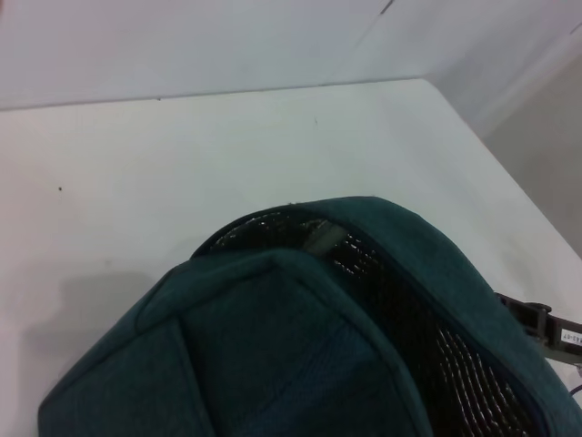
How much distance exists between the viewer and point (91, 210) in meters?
0.369

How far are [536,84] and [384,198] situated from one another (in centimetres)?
91.7

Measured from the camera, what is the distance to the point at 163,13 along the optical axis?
0.372 metres

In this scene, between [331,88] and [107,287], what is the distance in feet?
1.295

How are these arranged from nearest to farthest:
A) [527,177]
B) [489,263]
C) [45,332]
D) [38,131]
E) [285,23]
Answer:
1. [45,332]
2. [38,131]
3. [285,23]
4. [489,263]
5. [527,177]

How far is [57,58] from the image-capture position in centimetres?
35.7

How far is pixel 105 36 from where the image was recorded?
362 millimetres

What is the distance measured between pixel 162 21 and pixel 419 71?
1.598 feet

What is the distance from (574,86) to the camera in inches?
53.07

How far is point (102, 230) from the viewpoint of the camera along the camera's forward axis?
364 millimetres

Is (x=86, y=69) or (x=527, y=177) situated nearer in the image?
(x=86, y=69)

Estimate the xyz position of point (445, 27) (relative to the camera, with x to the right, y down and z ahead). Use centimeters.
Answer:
(19.5, -23.6, 68.1)

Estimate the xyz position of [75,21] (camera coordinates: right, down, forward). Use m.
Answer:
(-0.126, -0.120, 0.336)

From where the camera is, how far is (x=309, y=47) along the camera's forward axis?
0.533 meters

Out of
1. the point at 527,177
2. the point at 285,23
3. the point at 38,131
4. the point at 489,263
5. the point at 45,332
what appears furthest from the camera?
the point at 527,177

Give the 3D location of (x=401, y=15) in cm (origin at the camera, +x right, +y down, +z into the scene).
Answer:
(12.1, -21.4, 58.3)

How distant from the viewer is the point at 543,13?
857 millimetres

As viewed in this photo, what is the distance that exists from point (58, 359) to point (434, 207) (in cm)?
44.9

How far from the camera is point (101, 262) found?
351 mm

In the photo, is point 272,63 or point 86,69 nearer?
point 86,69

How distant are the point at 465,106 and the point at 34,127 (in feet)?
2.968

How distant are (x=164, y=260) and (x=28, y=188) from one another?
0.315 ft

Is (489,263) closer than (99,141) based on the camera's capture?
No
